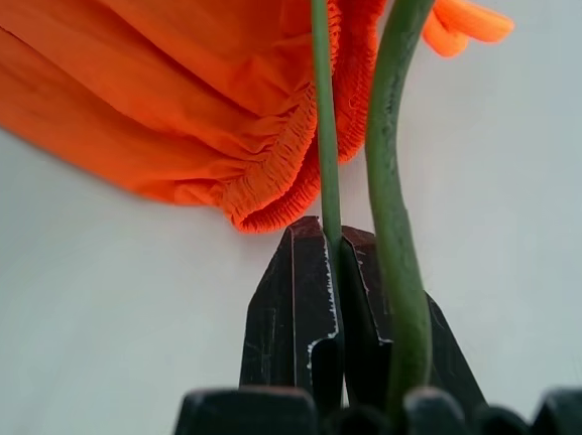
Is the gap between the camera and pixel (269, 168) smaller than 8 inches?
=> yes
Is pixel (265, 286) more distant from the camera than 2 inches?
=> yes
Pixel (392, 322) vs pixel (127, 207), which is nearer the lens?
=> pixel (392, 322)
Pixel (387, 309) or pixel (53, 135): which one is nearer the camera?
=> pixel (387, 309)
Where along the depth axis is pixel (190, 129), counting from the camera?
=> 7.2 inches
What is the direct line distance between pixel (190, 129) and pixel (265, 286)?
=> 5.2 inches
